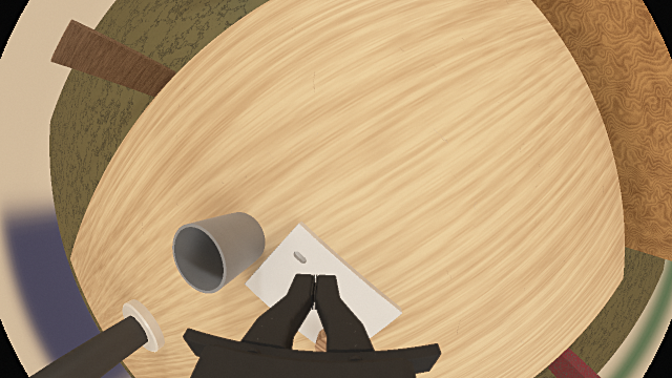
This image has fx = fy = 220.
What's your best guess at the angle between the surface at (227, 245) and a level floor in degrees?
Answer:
90°
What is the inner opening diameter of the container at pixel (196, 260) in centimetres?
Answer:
5cm
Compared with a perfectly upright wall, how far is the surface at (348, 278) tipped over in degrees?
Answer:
89°
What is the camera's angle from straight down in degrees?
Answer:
7°
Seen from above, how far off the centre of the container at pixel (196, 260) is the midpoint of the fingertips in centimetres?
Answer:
8cm
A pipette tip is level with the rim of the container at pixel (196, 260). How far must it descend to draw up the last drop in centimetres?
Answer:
6cm
